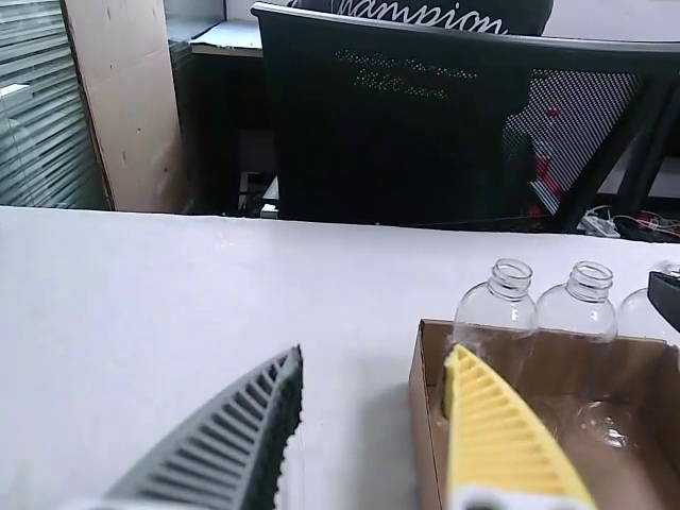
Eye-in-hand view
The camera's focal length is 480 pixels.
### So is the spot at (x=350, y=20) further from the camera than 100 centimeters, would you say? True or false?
false

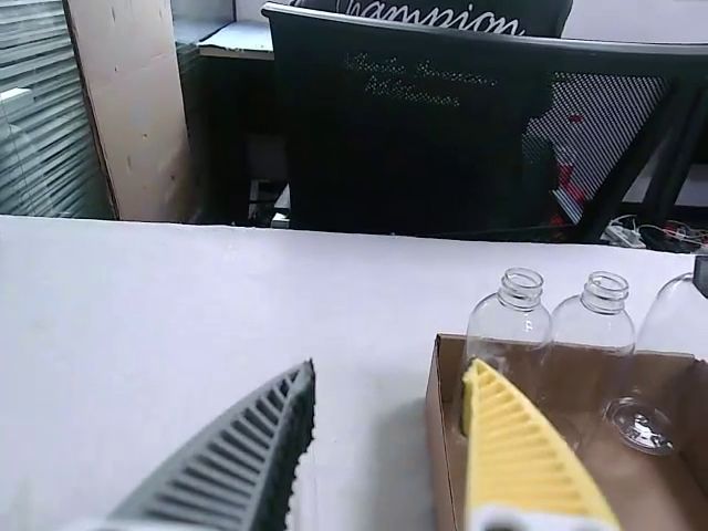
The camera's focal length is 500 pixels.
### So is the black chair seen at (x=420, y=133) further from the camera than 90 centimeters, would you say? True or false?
false

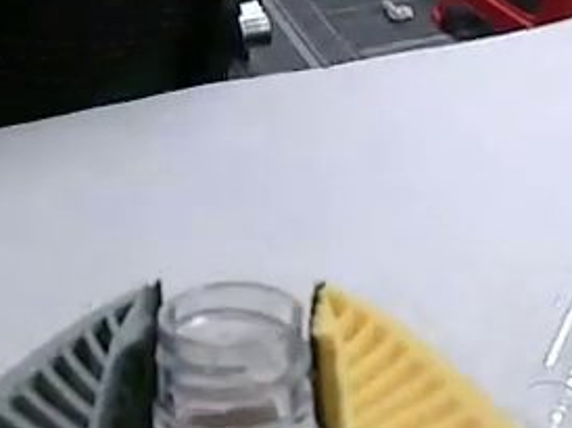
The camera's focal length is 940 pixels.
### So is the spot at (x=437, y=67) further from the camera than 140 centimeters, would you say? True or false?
false

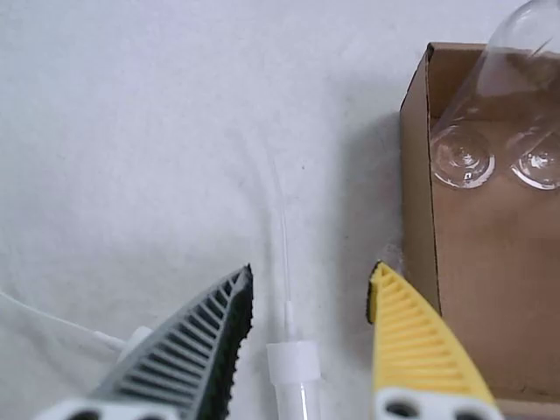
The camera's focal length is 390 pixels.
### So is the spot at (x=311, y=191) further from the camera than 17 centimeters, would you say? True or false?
true

